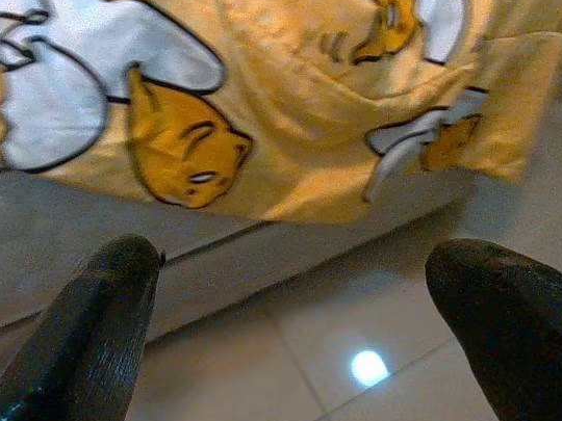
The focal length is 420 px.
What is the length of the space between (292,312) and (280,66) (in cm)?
56.1

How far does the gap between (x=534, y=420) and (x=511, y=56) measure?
68.1cm

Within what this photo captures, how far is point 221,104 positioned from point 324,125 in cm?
13.1

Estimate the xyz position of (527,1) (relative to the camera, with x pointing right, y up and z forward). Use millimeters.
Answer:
(331, 282, 588)

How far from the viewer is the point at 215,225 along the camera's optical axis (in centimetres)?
58.4

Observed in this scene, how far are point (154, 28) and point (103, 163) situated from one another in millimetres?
131

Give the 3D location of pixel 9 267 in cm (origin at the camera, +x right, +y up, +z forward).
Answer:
(-29.7, -6.3, 45.1)

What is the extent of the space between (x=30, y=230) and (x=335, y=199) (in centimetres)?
35.8

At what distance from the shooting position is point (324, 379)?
2.610 ft

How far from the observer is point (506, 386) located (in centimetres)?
7.7

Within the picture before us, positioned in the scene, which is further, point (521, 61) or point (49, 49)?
point (521, 61)

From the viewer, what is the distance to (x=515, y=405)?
0.075 m

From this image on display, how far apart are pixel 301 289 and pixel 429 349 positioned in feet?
0.911

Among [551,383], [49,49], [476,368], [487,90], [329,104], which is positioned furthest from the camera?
[487,90]

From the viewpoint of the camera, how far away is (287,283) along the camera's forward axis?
90.4 cm

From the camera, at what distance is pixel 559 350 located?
64mm

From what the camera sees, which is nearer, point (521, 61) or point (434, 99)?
point (434, 99)

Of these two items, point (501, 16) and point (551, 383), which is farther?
point (501, 16)

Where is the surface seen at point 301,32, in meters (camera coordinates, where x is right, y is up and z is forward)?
(0.020, 0.178, 0.428)

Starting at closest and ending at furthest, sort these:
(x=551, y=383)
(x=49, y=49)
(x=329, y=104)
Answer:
(x=551, y=383)
(x=49, y=49)
(x=329, y=104)

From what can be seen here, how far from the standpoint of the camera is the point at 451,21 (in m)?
0.505

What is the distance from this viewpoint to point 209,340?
83.0 cm

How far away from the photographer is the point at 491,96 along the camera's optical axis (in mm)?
673
